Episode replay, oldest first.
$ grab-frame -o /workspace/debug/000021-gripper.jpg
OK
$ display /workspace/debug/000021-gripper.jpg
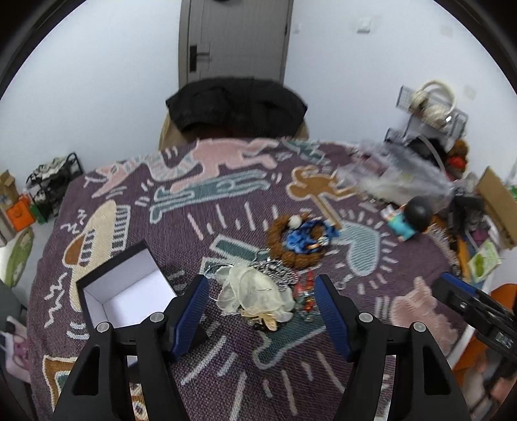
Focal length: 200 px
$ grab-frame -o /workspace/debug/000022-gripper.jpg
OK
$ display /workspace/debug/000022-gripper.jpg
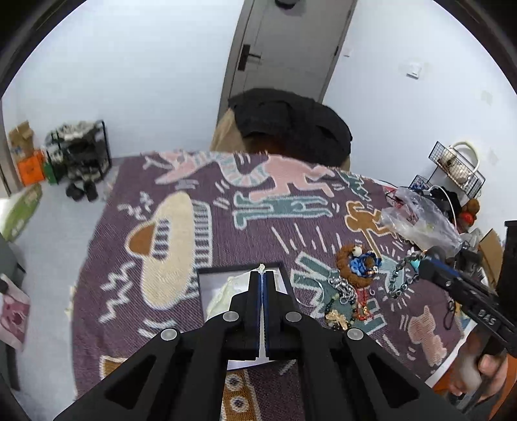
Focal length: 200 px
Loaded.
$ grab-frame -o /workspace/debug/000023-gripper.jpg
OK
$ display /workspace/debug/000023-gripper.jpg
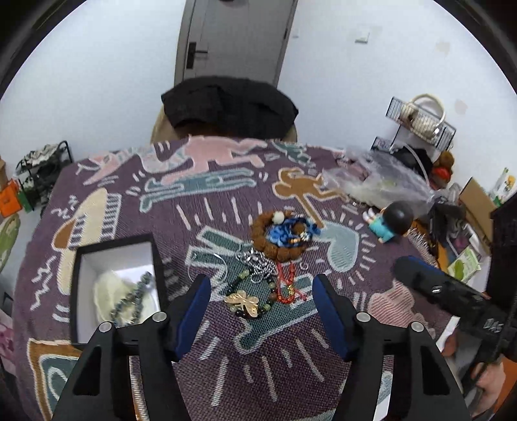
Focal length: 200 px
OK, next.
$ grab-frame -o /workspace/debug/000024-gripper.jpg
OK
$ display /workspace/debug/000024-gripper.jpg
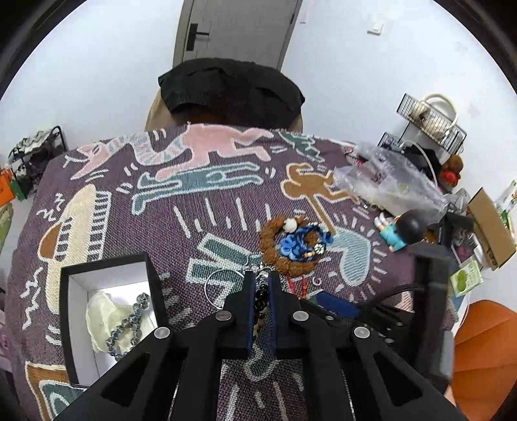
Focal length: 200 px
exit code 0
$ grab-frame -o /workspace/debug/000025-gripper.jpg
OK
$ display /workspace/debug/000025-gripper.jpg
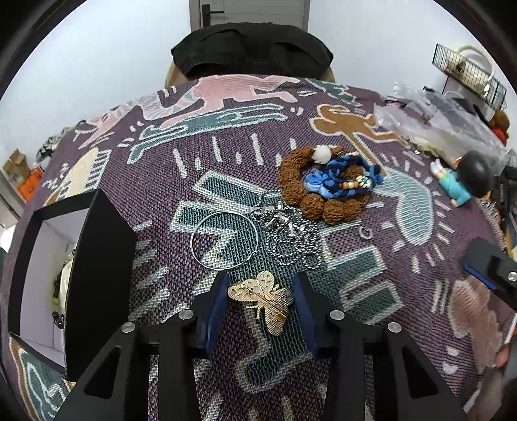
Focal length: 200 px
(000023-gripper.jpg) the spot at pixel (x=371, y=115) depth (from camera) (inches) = 31
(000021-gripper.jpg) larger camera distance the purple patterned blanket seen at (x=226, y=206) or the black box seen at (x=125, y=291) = purple patterned blanket
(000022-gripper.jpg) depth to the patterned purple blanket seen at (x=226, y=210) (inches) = 14
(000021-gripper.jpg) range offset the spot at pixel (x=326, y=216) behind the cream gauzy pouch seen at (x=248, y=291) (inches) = 5
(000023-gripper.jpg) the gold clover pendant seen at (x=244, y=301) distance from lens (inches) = 9
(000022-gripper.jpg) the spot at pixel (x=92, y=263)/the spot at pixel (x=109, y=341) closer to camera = spot at pixel (x=109, y=341)
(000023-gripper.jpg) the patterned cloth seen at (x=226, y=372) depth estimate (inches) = 6
